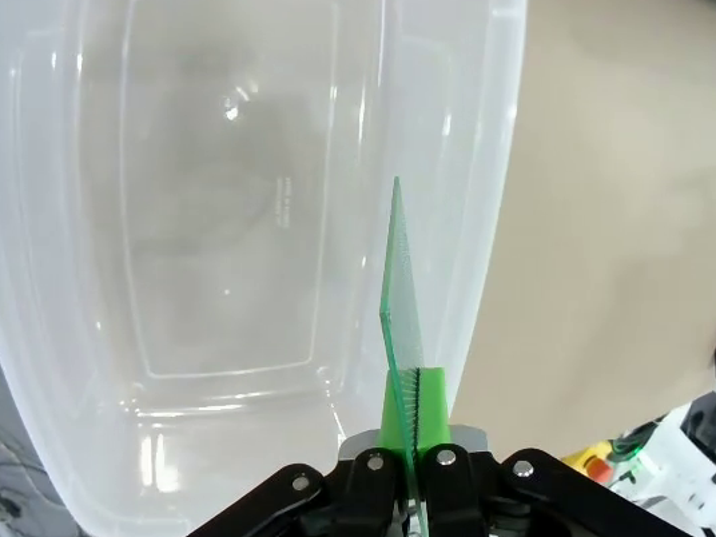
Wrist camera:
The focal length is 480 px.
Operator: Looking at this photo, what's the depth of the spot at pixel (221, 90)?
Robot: ~241 millimeters
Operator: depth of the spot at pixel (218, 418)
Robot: ~327 millimeters
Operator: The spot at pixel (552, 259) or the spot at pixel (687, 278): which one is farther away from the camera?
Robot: The spot at pixel (687, 278)
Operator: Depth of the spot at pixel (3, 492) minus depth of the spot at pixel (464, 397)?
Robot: ~886 millimeters
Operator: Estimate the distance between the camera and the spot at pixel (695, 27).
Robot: ~319 millimeters
